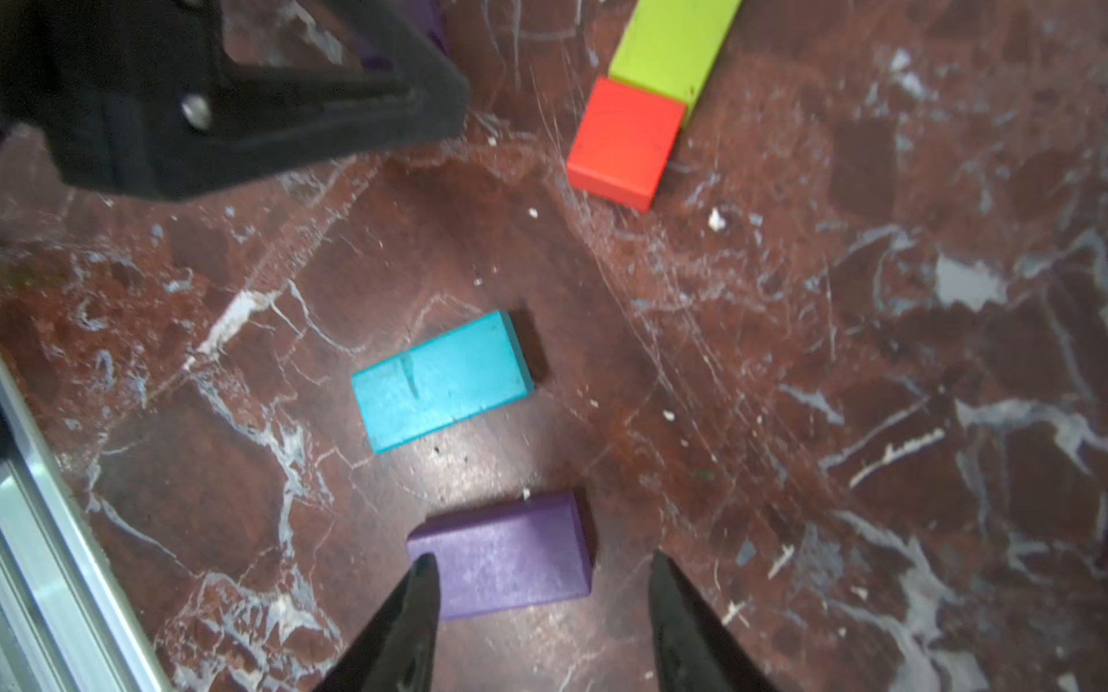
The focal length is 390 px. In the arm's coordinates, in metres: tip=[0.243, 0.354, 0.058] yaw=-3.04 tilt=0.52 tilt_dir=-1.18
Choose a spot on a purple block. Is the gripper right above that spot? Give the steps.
Purple block: pixel (500, 555)
Where the gripper would land: (560, 516)
Gap right in the image ≈ -0.021 m
Gap up in the image ≈ -0.014 m
Image right, in the arm's axes = (cos(yaw), sin(yaw)) = (cos(-3.04), sin(-3.04)) = (-0.995, -0.101)
Image up, in the arm's axes = (-sin(yaw), cos(yaw)) = (0.101, -0.995)
Move = gap right × image right + gap up × image up = -0.021 × (-0.995, -0.101) + (-0.014) × (0.101, -0.995) = (0.019, 0.016) m
Target = tip + move = (0.243, 0.354) + (0.019, 0.016) = (0.262, 0.370) m
Length of the move = √(0.019² + 0.016²) = 0.025 m
Lined up (within 0.02 m)? 0.025 ≥ 0.02, so no
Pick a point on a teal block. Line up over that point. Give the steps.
Teal block: pixel (440, 381)
Where the gripper would land: (560, 516)
Gap right in the image ≈ -0.042 m
Gap up in the image ≈ 0.040 m
Image right, in the arm's axes = (cos(yaw), sin(yaw)) = (cos(-3.04), sin(-3.04)) = (-0.995, -0.101)
Image up, in the arm's axes = (-sin(yaw), cos(yaw)) = (0.101, -0.995)
Move = gap right × image right + gap up × image up = -0.042 × (-0.995, -0.101) + 0.040 × (0.101, -0.995) = (0.046, -0.036) m
Target = tip + move = (0.243, 0.354) + (0.046, -0.036) = (0.289, 0.318) m
Length of the move = √(0.046² + (-0.036)²) = 0.058 m
Already lined up (within 0.02 m)? 0.058 ≥ 0.02, so no
